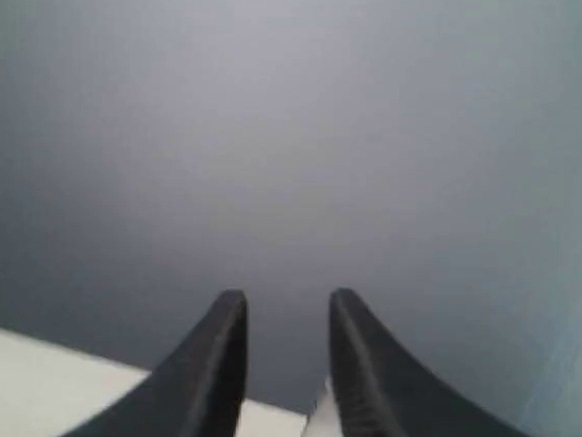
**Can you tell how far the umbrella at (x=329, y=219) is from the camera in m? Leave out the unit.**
umbrella not visible

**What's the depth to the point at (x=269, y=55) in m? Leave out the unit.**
0.99

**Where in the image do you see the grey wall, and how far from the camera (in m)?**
(x=285, y=123), 1.02 m

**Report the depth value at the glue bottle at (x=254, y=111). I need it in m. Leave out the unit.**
not in view

